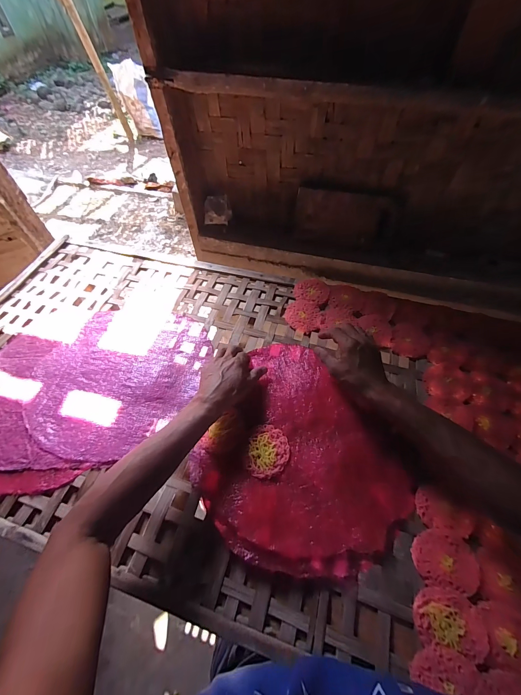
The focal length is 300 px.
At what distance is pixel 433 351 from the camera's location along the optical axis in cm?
57.4

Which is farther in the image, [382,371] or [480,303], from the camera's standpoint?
[480,303]

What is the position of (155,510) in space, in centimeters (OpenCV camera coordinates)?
(-16.0, 24.9, 45.1)

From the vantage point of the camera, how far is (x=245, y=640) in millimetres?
360

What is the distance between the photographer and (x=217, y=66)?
2.117ft

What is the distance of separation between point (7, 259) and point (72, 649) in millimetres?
1374

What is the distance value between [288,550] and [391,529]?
0.493ft

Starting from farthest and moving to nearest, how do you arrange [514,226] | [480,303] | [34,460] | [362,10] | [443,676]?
[480,303], [514,226], [362,10], [34,460], [443,676]

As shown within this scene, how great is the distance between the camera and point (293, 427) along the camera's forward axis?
497 millimetres

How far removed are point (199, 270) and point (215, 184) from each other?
34.3 centimetres

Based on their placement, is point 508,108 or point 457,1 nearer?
point 457,1

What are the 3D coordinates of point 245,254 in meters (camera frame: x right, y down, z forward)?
(-0.048, -0.304, 0.963)

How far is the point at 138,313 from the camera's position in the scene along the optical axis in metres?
0.66

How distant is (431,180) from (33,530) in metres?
1.06

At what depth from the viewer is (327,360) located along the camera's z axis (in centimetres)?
49.1

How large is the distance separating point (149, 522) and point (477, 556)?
466 mm

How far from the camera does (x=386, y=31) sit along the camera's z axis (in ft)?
1.83

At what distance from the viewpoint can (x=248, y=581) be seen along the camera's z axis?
40.4cm

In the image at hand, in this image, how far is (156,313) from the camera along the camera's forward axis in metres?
0.66

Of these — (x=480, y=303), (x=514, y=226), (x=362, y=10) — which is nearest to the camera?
(x=362, y=10)

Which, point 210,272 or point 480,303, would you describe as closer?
point 210,272

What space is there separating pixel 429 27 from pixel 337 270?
50.8cm

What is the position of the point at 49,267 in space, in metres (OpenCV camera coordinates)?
(-0.538, -0.203, 0.753)
